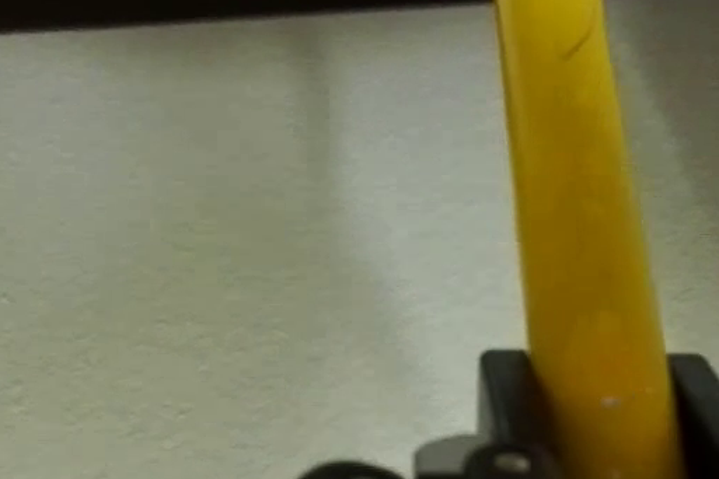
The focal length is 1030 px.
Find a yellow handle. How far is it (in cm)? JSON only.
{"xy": [583, 258], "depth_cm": 15.8}
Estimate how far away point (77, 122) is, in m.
0.788
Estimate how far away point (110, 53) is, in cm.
82.9
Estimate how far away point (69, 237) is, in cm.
72.4
